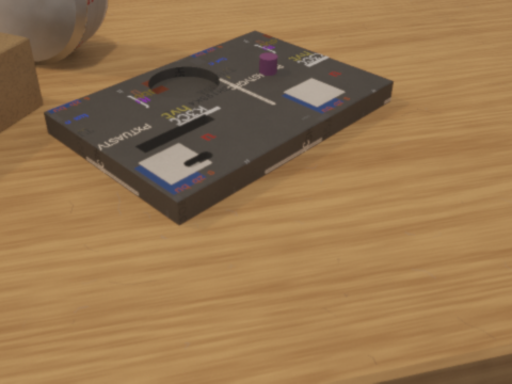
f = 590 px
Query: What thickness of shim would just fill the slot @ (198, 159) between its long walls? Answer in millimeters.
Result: 6 mm.
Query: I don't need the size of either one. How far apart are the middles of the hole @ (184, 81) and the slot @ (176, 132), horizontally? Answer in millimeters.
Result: 50 mm.
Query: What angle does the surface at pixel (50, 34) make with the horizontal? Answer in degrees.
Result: 90 degrees.
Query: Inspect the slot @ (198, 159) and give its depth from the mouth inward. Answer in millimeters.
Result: 4 mm.
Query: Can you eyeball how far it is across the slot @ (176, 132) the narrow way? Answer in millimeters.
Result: 7 mm.
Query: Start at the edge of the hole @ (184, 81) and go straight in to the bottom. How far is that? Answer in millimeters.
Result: 6 mm.
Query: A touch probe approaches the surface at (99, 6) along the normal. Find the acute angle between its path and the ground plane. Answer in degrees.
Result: 14 degrees.
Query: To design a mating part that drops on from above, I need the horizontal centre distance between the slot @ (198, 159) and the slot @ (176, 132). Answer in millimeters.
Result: 24 mm.
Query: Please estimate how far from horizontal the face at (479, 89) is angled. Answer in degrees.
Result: 0 degrees.
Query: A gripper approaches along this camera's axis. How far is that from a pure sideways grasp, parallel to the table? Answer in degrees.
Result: 36 degrees.
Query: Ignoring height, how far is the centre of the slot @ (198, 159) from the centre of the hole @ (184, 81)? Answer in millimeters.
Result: 72 mm.
